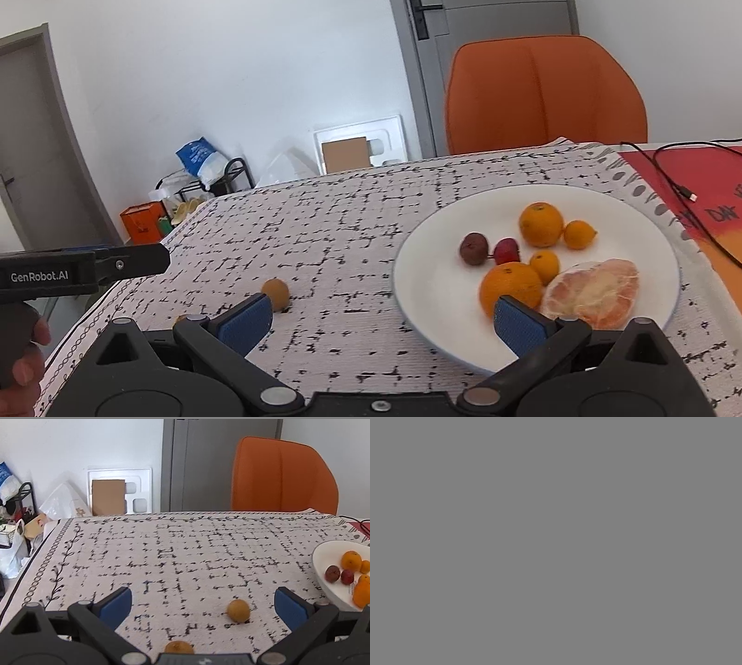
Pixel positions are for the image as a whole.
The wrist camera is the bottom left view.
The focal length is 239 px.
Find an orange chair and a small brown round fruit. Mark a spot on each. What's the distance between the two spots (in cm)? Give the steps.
Orange chair: at (283, 475), depth ≈ 83.4 cm
Small brown round fruit: at (238, 610), depth ≈ 25.4 cm
Difference in the image plane ≈ 39.6 cm
Depth difference = 83.4 − 25.4 = 58.0 cm
Straight-line distance = √(difference in the image plane² + depth difference²) = √(39.6² + 58.0²) = 70.2 cm
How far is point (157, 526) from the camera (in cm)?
44.2
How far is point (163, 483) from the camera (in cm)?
166.8
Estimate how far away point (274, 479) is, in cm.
80.8
